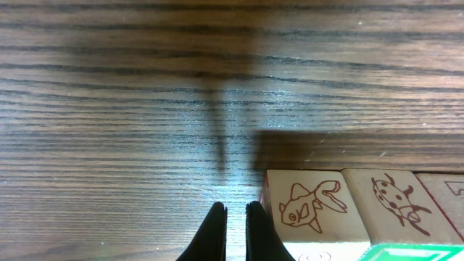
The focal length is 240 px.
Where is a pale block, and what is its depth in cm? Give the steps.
Position in the image: (307, 200)
Opposite edges: (269, 214), (360, 216)
Apparent span = sqrt((360 - 269)**2 + (216 - 214)**2) = 91 px
Physical span ~ 3.1 cm
Distance = focal length * physical span / apparent span = 240 * 3.1 / 91 = 8.2 cm
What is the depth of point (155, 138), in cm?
8.4
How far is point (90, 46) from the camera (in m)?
0.062
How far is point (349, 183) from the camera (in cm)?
9.0
